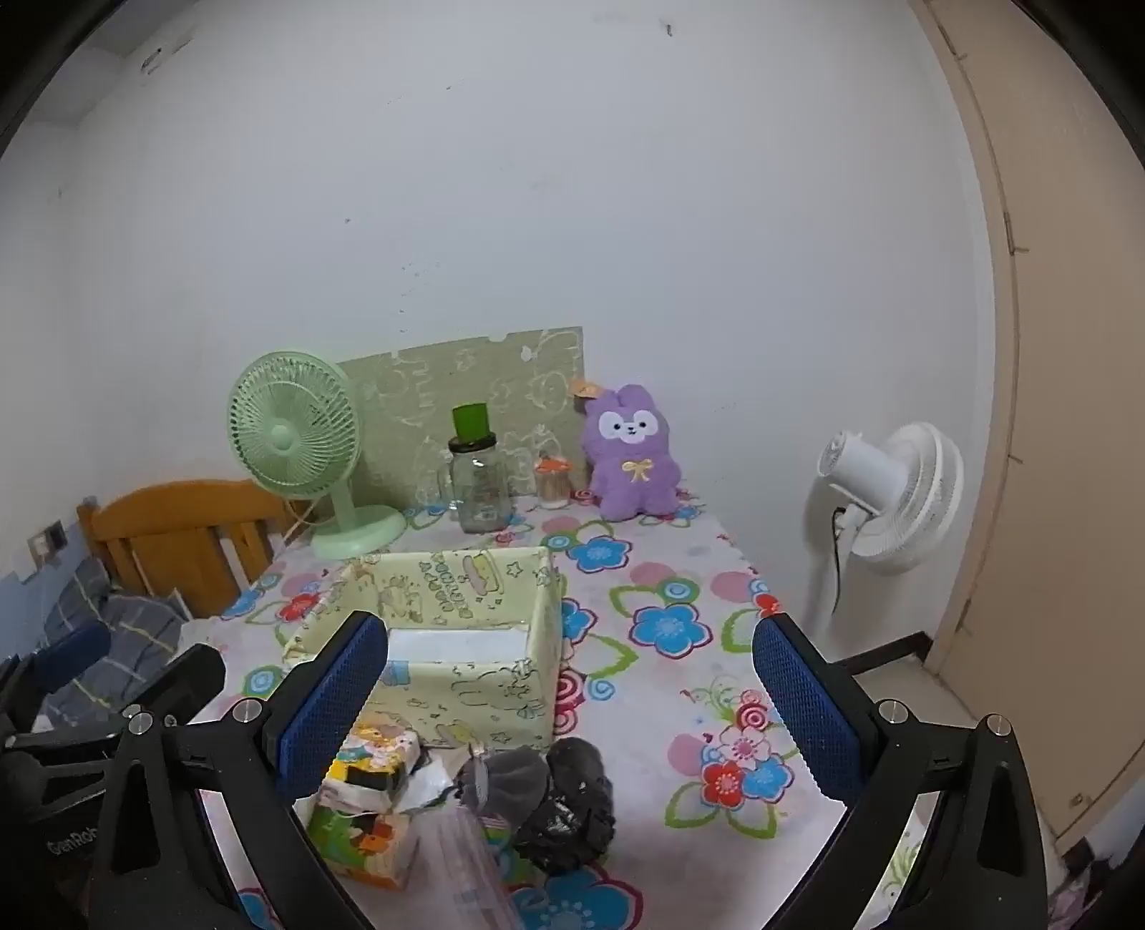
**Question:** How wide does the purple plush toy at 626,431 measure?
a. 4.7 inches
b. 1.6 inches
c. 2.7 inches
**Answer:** a

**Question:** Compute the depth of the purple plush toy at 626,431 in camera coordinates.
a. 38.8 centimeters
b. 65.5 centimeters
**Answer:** b

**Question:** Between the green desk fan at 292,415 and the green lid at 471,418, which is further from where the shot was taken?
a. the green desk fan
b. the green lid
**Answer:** b

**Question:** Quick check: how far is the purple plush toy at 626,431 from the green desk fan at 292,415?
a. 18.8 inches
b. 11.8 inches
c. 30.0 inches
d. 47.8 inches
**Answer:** a

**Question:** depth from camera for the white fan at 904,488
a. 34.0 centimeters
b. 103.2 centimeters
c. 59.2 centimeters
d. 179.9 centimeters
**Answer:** c

